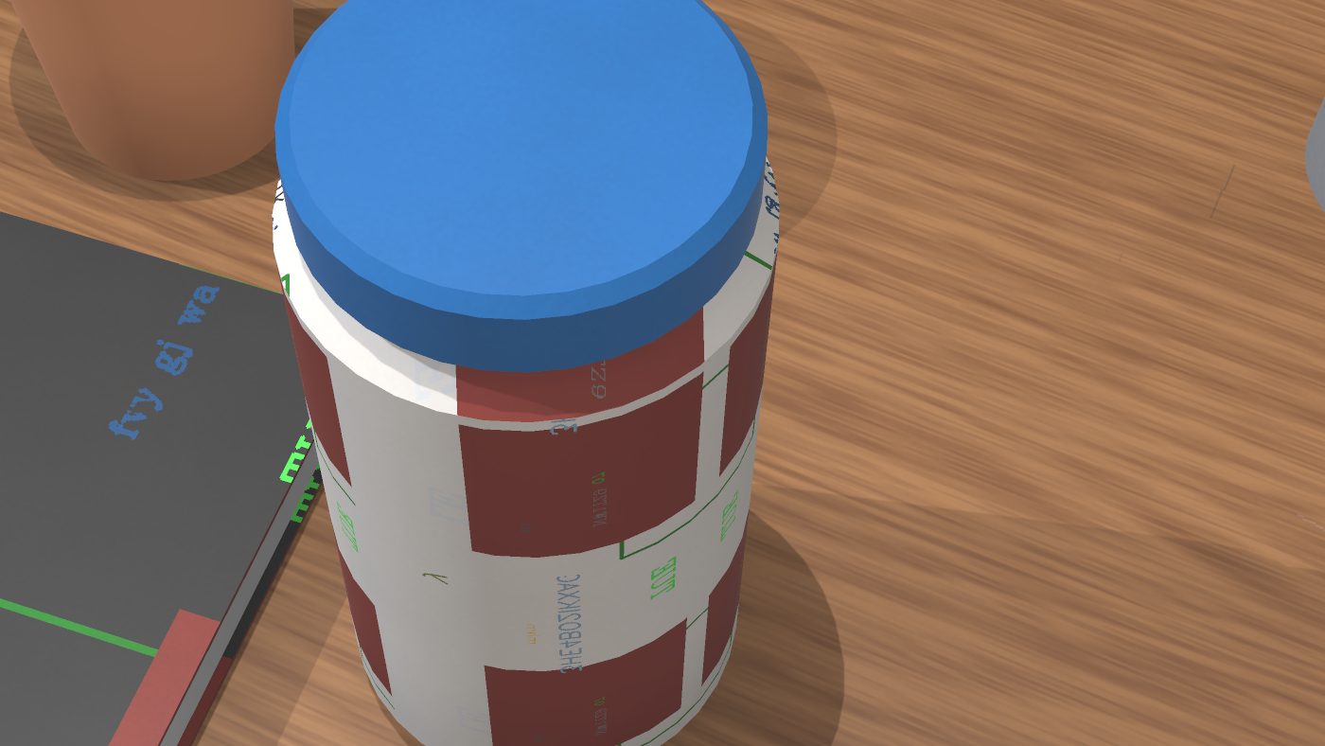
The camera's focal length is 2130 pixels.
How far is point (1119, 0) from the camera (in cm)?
46.4
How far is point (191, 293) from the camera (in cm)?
39.6
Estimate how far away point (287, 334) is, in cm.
39.1
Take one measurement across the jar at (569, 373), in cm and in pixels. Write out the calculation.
Actual size: about 6.2 cm
Edges: (300, 373), (763, 373)
Size in the image = 763 - 300 = 463 px
